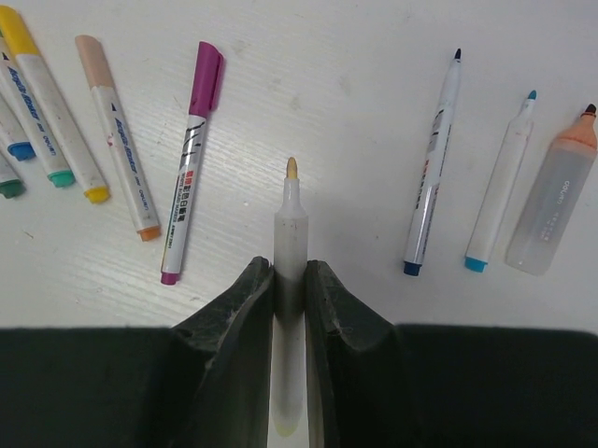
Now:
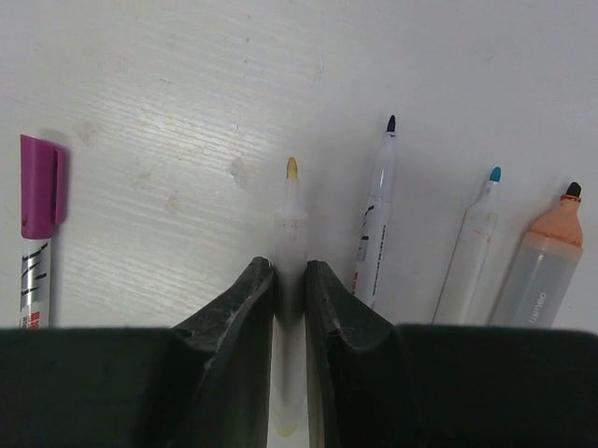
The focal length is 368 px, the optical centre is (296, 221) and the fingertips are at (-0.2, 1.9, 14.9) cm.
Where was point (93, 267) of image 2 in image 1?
[231, 145]
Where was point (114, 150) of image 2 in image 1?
[257, 62]
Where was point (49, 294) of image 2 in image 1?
[198, 161]
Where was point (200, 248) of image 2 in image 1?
[312, 137]
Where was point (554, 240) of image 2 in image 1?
[576, 142]
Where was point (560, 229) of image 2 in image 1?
[580, 135]
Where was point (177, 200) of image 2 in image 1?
[298, 100]
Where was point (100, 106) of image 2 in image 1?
[250, 31]
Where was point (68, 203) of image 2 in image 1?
[220, 97]
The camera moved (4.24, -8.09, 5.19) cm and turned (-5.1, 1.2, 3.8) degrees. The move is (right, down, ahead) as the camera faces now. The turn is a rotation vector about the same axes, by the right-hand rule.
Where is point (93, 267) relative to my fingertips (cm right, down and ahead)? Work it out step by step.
Same point in image 1: (231, 145)
Lens distortion: small
Without the rotation = (231, 145) rotated by (5.1, -1.2, -3.8) degrees = (215, 115)
Disparity in y = 115 - 267 = -152 px
Pixels from centre = 115 - 221 = -106 px
Depth = (focal length * move down - pixels from centre * move ahead) / disparity = (368 * (-8.09) - (-106) * 5.19) / (-152) = (-2977.12 - (-550.14)) / (-152) = -2426.98 / (-152) = 16.0 cm
Right of the camera = (x - centre x) * depth / focal length = (93 - 296) * 16.0 / 368 = -8.8 cm
Down from the camera = (y - centre y) * depth / focal length = (267 - 221) * 16.0 / 368 = 2.0 cm
Offset = (right, down, depth) - fingertips = (-8.8, 2.0, 16.0) - (-0.2, 1.9, 14.9) = (-8.6, 0.1, 1.1) cm
Between the fingers? no
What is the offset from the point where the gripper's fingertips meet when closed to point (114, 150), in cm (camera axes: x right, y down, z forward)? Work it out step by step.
Same point in image 1: (257, 62)
Lens distortion: small
Without the rotation = (257, 62) rotated by (5.1, -1.2, -3.8) degrees = (235, 24)
Disparity in y = 24 - 150 = -126 px
Pixels from centre = 24 - 221 = -197 px
Depth = (focal length * move down - pixels from centre * move ahead) / disparity = (368 * (-8.09) - (-197) * 5.19) / (-126) = (-2977.12 - (-1022.43)) / (-126) = -1954.69 / (-126) = 15.5 cm
Right of the camera = (x - centre x) * depth / focal length = (114 - 296) * 15.5 / 368 = -7.7 cm
Down from the camera = (y - centre y) * depth / focal length = (150 - 221) * 15.5 / 368 = -3.0 cm
Offset = (right, down, depth) - fingertips = (-7.7, -3.0, 15.5) - (-0.2, 1.9, 14.9) = (-7.5, -4.9, 0.6) cm
Between the fingers? no
